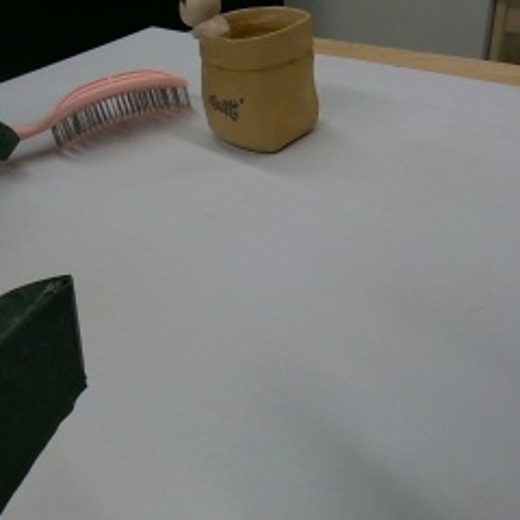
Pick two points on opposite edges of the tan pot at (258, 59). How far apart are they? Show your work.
True size ≈ 7.6 cm
Edges: (201, 84), (314, 75)
Size in pixels = sqrt((314 - 201)^2 + (84 - 75)^2) = 113 px
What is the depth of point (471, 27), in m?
1.32
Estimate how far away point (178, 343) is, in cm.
20.8
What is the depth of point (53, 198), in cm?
32.5
